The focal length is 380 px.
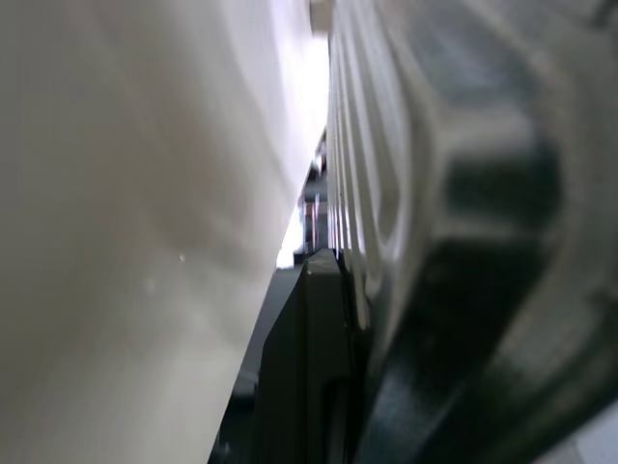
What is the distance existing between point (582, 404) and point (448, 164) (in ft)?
0.122

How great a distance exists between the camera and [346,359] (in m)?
0.061

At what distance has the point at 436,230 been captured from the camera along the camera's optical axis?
0.055m

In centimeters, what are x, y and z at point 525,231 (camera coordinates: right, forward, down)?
(3.0, 5.2, 0.0)

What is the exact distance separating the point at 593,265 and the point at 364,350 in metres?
0.033

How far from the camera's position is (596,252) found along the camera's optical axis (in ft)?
0.159

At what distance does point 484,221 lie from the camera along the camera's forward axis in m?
0.053

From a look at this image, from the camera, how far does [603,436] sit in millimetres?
48

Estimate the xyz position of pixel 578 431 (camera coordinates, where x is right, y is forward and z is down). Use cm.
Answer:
(3.5, 4.9, 2.6)

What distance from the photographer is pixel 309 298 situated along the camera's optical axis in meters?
0.069

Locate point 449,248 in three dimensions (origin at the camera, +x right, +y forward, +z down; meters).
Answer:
(0.020, 0.053, 0.002)

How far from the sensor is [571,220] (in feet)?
0.165

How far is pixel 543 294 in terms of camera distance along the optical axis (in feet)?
0.163

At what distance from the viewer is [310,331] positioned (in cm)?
6.5
